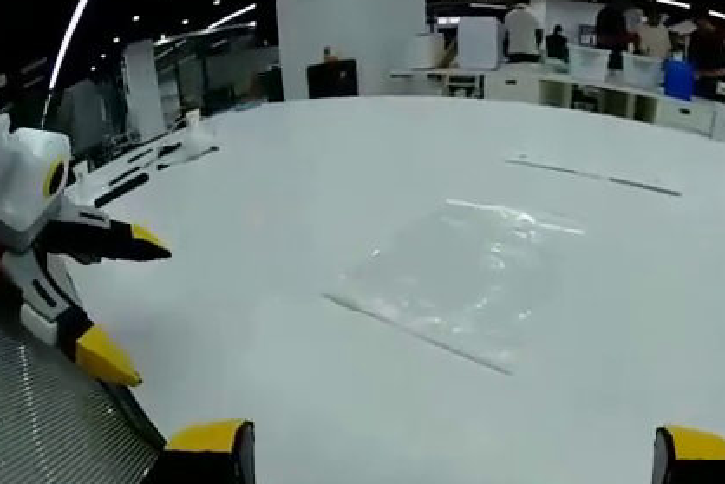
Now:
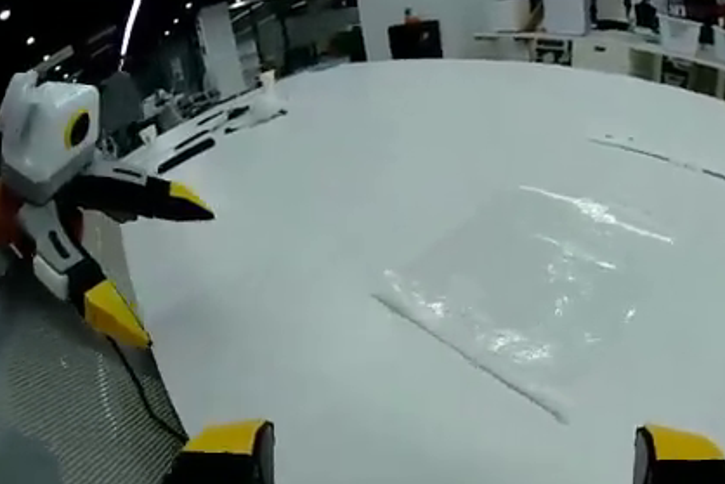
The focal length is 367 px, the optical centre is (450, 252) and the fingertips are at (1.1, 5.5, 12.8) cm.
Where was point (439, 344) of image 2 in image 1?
[390, 327]
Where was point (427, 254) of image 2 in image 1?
[369, 258]
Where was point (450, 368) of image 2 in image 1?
[403, 345]
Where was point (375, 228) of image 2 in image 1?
[318, 241]
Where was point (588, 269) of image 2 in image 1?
[515, 261]
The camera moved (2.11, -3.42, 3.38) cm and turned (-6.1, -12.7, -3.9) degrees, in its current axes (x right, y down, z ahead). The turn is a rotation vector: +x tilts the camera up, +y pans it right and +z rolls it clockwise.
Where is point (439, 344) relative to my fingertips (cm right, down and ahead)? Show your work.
Match in image 1: (390, 327)
Lens distortion: small
Without the rotation = (390, 327) rotated by (6.1, 12.7, 3.9) degrees = (469, 285)
Shift in y = 285 - 344 = -59 px
Pixels from centre = 285 - 252 = 33 px
Depth = (focal length · move down - pixels from centre · move ahead) / shift = (367 · (-3.42) - 33 · 3.38) / (-59) = (-1255.14 - 111.54) / (-59) = -1366.68 / (-59) = 23.2 cm
Right of the camera = (x - centre x) · depth / focal length = (439 - 450) · 23.2 / 367 = -0.7 cm
Down from the camera = (y - centre y) · depth / focal length = (344 - 252) · 23.2 / 367 = 5.8 cm
Offset = (right, down, depth) - fingertips = (-0.7, 5.8, 23.2) - (1.1, 5.5, 12.8) = (-1.8, 0.3, 10.4) cm
Between the fingers? no
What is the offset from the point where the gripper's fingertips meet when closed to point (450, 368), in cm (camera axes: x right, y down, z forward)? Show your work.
Match in image 1: (403, 345)
Lens distortion: small
Without the rotation = (403, 345) rotated by (6.1, 12.7, 3.9) degrees = (480, 303)
Shift in y = 303 - 368 = -65 px
Pixels from centre = 303 - 252 = 51 px
Depth = (focal length · move down - pixels from centre · move ahead) / shift = (367 · (-3.42) - 51 · 3.38) / (-65) = (-1255.14 - 172.38) / (-65) = -1427.52 / (-65) = 22.0 cm
Right of the camera ≈ 0.0 cm
Down from the camera ≈ 7.2 cm
Offset = (right, down, depth) - fingertips = (0.0, 7.2, 22.0) - (1.1, 5.5, 12.8) = (-1.1, 1.7, 9.2) cm
Between the fingers? no
